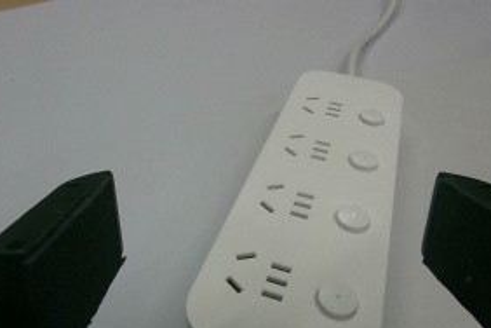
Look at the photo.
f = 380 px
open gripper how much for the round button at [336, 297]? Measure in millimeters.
15 mm

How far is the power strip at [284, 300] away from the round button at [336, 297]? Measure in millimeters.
19 mm

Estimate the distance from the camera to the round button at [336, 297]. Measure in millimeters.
140 mm

